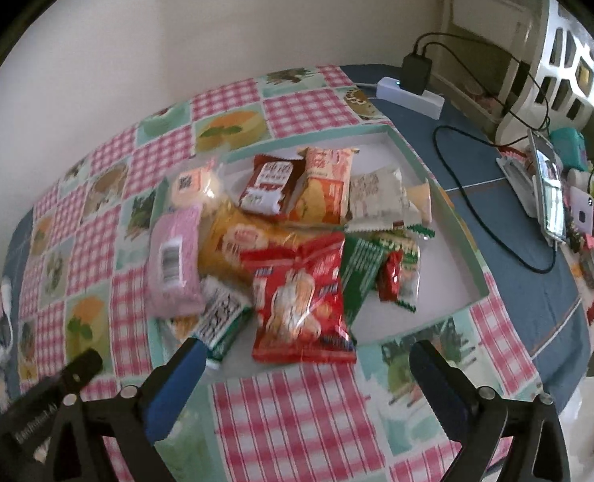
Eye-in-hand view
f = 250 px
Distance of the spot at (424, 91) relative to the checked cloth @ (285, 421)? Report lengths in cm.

48.9 cm

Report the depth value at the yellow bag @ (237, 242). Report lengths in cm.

18.8 cm

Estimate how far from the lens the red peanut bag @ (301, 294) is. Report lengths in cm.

13.8 cm

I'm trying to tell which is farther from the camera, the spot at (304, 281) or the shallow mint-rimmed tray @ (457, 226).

the shallow mint-rimmed tray @ (457, 226)

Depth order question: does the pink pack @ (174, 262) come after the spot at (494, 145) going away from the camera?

no

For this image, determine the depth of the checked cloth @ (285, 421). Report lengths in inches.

6.0 in

